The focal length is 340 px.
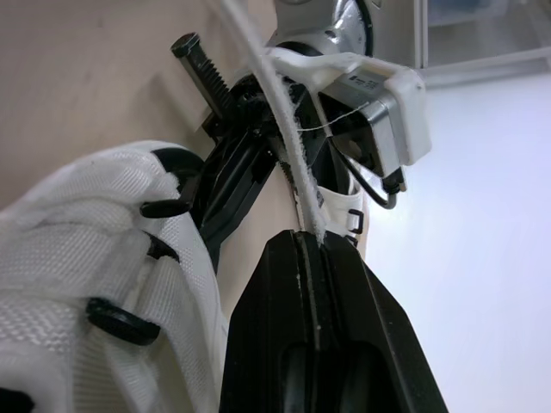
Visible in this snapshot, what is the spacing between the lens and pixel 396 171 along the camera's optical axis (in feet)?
0.53

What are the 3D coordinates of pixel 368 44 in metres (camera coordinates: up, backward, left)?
(0.110, -0.223, -0.062)

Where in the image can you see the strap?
(290, 130)

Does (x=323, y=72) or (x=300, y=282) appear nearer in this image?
(x=300, y=282)

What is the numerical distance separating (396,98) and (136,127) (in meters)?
0.12

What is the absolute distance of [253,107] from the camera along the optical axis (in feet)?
0.59

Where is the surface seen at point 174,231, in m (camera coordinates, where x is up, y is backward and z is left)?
(-0.007, -0.110, 0.034)

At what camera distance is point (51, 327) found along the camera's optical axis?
0.209ft

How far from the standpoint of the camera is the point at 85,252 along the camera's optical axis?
0.08 m

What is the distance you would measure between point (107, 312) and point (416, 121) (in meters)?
0.13

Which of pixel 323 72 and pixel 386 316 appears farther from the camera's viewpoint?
pixel 323 72

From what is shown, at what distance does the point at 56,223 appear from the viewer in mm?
83

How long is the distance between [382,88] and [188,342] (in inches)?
4.73

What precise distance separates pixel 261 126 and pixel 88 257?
4.61 inches

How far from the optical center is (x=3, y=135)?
0.11 meters

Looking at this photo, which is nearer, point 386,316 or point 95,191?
point 386,316

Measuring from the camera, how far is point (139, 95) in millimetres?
171

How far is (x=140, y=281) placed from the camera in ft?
0.29
